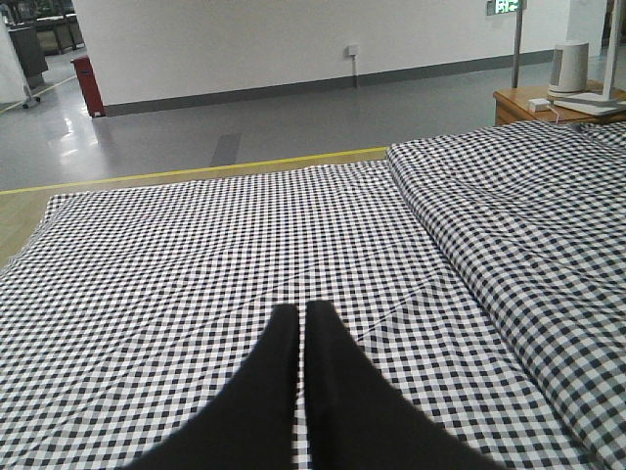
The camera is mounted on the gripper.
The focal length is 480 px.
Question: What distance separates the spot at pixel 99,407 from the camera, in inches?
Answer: 28.6 in.

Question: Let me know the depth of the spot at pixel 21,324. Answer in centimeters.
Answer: 95.0 cm.

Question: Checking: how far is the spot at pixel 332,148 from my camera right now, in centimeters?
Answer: 325.5 cm.

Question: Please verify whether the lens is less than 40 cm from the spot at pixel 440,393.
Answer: No.

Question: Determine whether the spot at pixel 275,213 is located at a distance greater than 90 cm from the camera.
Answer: Yes.

